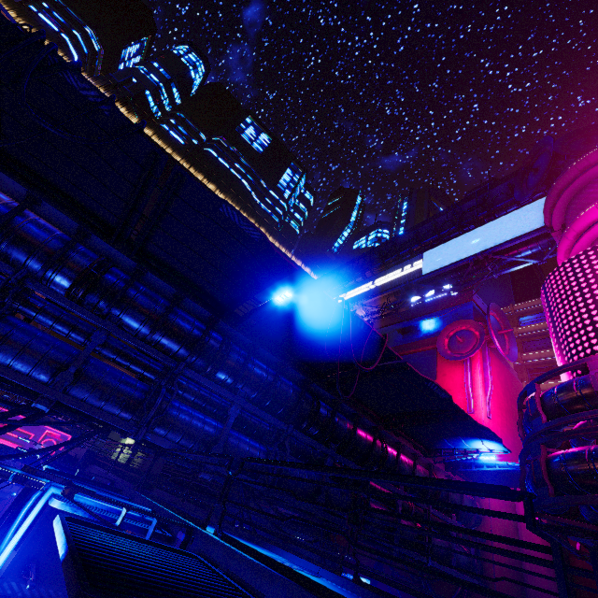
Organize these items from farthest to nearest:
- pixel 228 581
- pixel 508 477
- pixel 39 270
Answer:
pixel 508 477, pixel 39 270, pixel 228 581

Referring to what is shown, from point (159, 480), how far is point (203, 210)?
17.8m

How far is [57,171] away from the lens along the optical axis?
338 inches

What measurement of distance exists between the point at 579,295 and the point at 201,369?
1721 cm

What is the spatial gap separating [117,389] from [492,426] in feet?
83.5

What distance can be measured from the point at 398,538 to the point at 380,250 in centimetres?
3377

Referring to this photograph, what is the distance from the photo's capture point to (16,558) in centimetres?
1374

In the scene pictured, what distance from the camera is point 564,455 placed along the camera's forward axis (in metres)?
10.2

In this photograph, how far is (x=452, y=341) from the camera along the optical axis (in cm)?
2670

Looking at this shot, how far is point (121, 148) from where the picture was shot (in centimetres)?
738

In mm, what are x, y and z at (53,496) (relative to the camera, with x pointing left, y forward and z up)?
(4127, 5031, -3325)

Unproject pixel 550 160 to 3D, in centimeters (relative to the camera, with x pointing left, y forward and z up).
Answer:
(-1845, 2191, 1017)

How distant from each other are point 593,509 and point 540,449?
2477mm

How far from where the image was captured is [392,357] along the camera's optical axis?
1073 centimetres

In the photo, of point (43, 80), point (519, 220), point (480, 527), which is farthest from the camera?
point (519, 220)

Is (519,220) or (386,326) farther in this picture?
(386,326)

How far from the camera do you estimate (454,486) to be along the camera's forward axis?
287 cm

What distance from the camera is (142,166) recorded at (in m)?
7.62

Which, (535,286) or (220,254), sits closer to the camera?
(220,254)

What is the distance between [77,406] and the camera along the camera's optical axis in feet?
26.3

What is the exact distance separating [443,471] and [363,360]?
1126cm

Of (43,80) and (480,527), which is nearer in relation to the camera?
(43,80)

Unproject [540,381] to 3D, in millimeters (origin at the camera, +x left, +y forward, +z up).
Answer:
(-10142, 12555, -3472)
